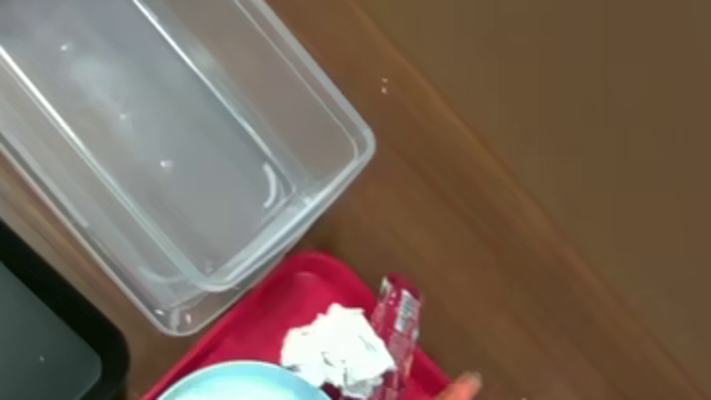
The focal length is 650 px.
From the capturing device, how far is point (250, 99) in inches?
21.31

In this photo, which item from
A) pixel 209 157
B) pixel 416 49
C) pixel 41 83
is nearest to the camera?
pixel 41 83

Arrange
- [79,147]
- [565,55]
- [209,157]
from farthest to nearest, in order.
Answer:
[565,55]
[209,157]
[79,147]

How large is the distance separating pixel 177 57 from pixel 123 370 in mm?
271

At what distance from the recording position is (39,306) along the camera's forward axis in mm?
404

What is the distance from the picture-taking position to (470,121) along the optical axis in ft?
2.33

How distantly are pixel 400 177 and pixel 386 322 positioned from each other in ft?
0.56

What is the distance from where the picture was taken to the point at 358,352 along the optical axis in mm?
475

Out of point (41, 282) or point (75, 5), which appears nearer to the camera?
point (41, 282)

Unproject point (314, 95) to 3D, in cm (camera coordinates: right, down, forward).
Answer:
(-3.2, -7.6, 48.2)

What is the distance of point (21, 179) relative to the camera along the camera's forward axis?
1.410ft

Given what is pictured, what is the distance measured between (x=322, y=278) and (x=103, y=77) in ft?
0.78

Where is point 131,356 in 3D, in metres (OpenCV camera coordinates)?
(-0.153, 0.107, 0.425)

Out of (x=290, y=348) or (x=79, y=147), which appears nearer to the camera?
(x=79, y=147)

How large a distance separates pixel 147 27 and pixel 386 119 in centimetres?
24.3

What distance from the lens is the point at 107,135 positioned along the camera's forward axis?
48.0 centimetres

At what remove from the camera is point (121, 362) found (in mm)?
404

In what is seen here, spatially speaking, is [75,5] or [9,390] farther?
[75,5]

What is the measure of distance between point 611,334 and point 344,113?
40.7 centimetres

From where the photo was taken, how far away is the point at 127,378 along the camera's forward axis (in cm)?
41.5

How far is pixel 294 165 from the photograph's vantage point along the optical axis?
1.792 ft

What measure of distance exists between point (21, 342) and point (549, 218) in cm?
53.8

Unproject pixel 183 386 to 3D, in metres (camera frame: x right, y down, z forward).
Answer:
(-0.117, 0.127, 0.426)
